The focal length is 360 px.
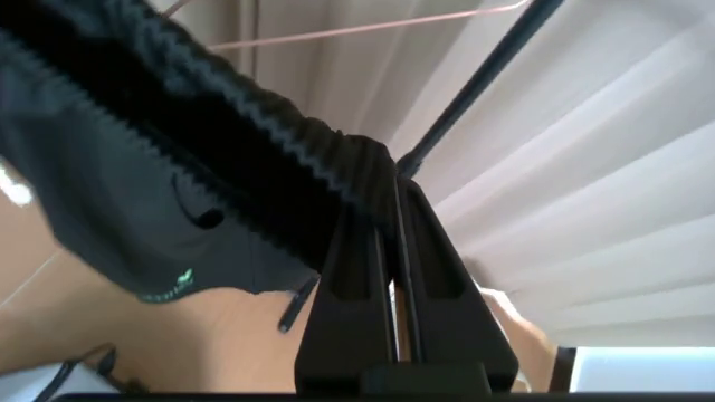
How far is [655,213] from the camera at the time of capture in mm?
728

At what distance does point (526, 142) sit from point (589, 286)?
57.1 centimetres

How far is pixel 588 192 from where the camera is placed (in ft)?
2.528

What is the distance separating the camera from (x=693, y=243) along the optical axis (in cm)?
73.8

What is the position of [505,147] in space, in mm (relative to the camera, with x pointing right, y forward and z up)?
(326, 790, 118)

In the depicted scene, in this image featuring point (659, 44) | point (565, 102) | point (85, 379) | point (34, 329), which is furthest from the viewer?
point (34, 329)

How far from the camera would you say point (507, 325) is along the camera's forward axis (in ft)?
4.707

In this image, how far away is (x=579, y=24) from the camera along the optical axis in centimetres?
54.6

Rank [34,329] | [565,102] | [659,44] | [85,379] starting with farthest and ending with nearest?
[34,329] → [85,379] → [565,102] → [659,44]

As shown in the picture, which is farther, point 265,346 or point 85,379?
point 265,346

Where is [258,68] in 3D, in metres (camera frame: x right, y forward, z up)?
(-0.246, 0.915, 0.337)

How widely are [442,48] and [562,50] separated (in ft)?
0.640

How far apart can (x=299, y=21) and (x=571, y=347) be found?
148.1 centimetres

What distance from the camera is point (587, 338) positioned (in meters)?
1.286

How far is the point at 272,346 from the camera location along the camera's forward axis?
3.781 ft

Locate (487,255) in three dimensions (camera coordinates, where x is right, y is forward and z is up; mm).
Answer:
(433, 1193, -176)

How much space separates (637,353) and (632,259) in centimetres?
49.8

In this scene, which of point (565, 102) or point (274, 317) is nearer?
point (565, 102)

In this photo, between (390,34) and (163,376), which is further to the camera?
(163,376)

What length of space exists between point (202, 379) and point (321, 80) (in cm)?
91.7

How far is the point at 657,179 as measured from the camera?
0.665 metres

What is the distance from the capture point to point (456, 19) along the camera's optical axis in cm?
60.5

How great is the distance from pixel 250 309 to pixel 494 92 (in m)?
0.957
